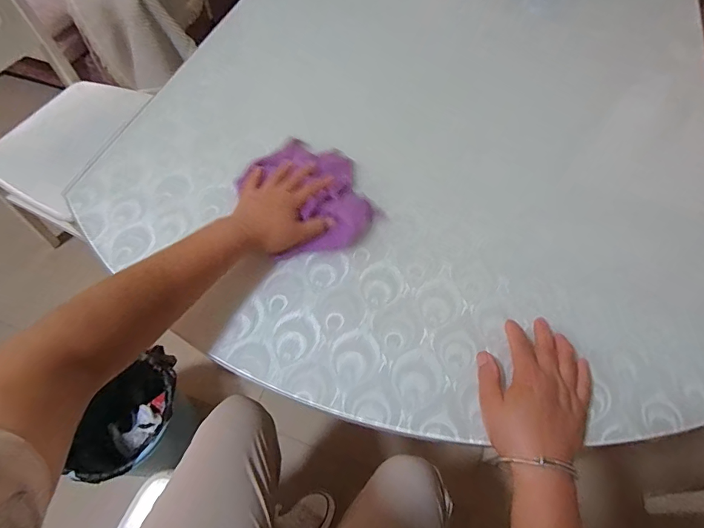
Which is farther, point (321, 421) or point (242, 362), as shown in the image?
point (321, 421)

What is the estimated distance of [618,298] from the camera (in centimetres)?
51.7

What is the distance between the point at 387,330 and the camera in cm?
47.2

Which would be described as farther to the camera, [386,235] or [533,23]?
[533,23]

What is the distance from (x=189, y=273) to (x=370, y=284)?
0.200m

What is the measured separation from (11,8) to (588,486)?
192.3cm

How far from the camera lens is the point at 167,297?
1.336 feet

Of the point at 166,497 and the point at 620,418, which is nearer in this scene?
the point at 620,418

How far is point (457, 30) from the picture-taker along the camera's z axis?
88.6 cm

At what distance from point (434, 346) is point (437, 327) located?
23 millimetres

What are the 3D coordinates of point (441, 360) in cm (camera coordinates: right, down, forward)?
(9.5, 10.3, 45.5)

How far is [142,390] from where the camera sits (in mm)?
1064

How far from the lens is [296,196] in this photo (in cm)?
52.7

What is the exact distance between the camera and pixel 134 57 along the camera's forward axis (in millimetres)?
1491

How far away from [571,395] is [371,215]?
0.297 m

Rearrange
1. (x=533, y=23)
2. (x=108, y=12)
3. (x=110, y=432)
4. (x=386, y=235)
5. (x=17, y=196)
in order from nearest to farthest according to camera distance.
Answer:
(x=386, y=235) < (x=533, y=23) < (x=110, y=432) < (x=17, y=196) < (x=108, y=12)

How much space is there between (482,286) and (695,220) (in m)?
0.331

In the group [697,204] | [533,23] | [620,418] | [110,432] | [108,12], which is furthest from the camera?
[108,12]

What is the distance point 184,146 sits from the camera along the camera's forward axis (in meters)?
0.618

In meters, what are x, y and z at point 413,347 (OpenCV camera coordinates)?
(0.067, 0.090, 0.463)

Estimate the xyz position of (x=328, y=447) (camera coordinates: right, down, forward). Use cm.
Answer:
(-5.9, 45.3, 105.5)

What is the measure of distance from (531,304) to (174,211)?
18.30 inches

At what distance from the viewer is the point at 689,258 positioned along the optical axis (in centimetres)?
54.5
